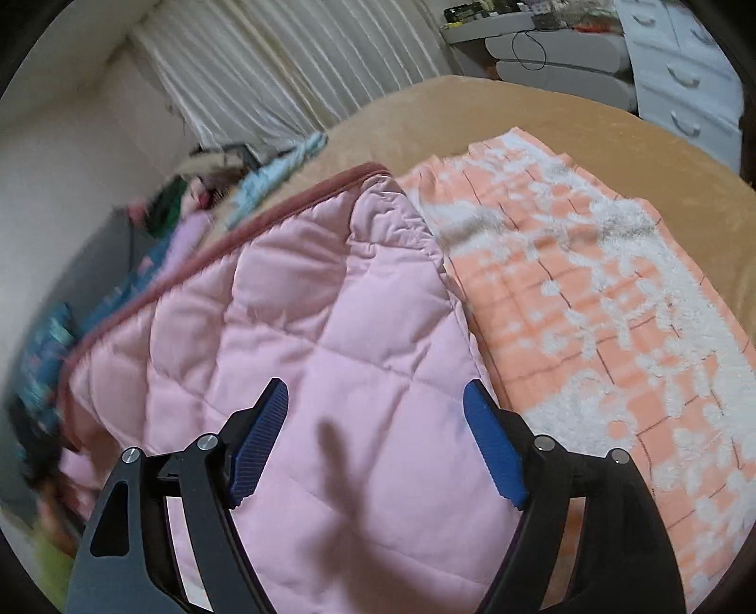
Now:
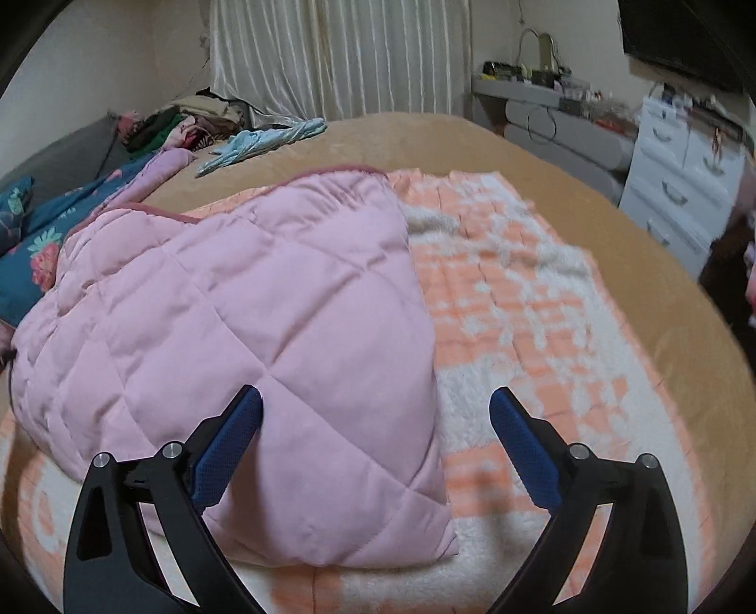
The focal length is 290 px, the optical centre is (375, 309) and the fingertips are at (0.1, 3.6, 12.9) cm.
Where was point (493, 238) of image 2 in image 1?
[543, 220]
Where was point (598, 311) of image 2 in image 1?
[674, 272]
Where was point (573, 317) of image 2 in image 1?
[652, 291]
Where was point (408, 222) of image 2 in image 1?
[445, 231]
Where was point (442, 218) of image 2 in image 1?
[482, 215]
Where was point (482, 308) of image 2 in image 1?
[557, 317]
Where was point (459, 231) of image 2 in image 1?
[505, 224]
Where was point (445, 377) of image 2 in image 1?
[533, 418]
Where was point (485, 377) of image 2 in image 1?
[575, 406]
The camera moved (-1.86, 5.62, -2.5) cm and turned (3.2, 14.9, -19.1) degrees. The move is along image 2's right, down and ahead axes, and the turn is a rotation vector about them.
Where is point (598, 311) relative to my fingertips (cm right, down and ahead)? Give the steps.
Same point in image 1: (674, 272)
Lens distortion: too large to triangulate
Depth ≈ 23.1 cm
Right of the camera ≈ 22.6 cm
Down from the camera ≈ 0.1 cm
From the fingertips = (right, down, depth) - fingertips = (22.6, 0.1, 23.1) - (0.1, 3.6, 12.9) = (22.5, -3.5, 10.2) cm
Would the fingertips close on that exact spot? no
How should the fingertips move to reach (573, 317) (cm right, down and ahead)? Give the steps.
Same point in image 1: (652, 291)
Lens distortion: too large to triangulate
Depth ≈ 23.0 cm
Right of the camera ≈ 18.9 cm
Down from the camera ≈ 0.7 cm
From the fingertips = (right, down, depth) - fingertips = (18.9, 0.7, 23.0) - (0.1, 3.6, 12.9) = (18.8, -2.9, 10.1) cm
Would the fingertips close on that exact spot? no
